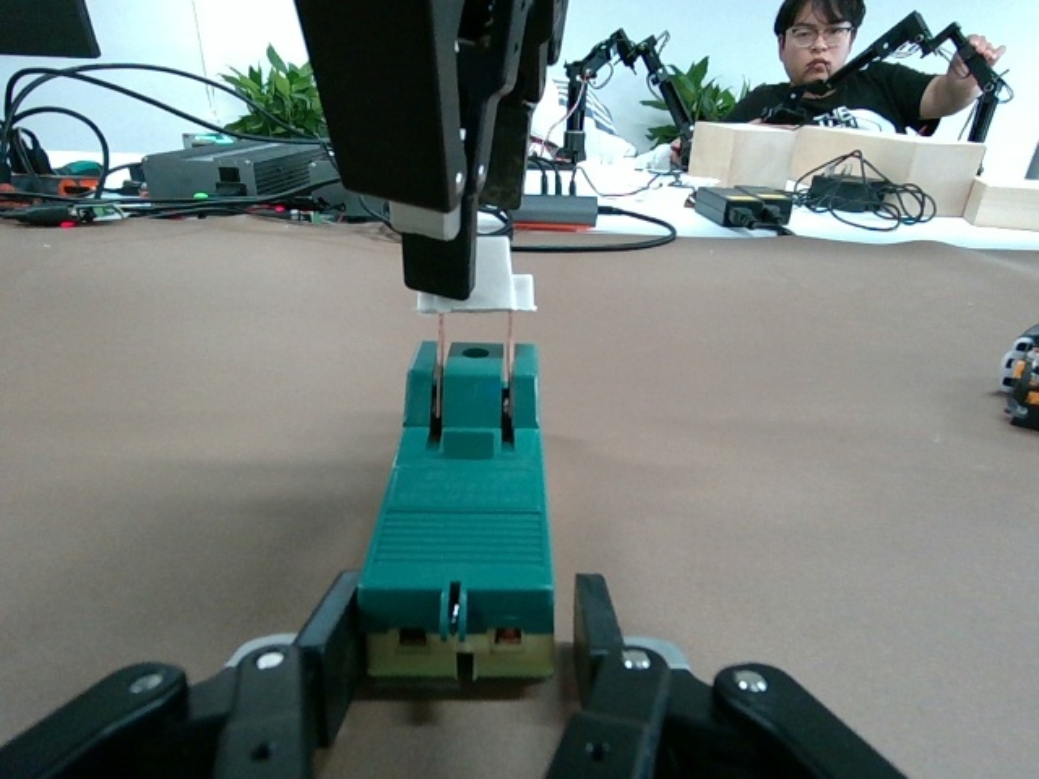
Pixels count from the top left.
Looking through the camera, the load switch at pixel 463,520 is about six inches away.
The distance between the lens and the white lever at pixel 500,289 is eight inches.
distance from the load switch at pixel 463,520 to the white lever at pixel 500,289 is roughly three inches
